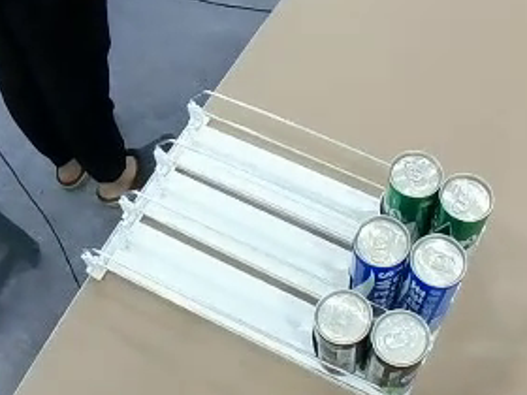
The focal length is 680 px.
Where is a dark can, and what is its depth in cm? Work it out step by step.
Location: (341, 315)
Edge pixels: (315, 327), (367, 333)
Size in pixels = √((367 - 315)² + (333 - 327)²) = 52 px
Real size ≈ 4.6 cm
Depth = focal length · real size / size in pixels = 680 · 4.6 / 52 = 60.2 cm
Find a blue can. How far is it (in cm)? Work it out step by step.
Location: (384, 241)
Edge pixels: (352, 259), (405, 266)
Size in pixels = √((405 - 352)² + (266 - 259)²) = 53 px
Real size ≈ 4.7 cm
Depth = focal length · real size / size in pixels = 680 · 4.7 / 53 = 60.3 cm
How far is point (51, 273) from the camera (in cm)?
176.2
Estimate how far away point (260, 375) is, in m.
0.699
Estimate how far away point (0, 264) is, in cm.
171.6
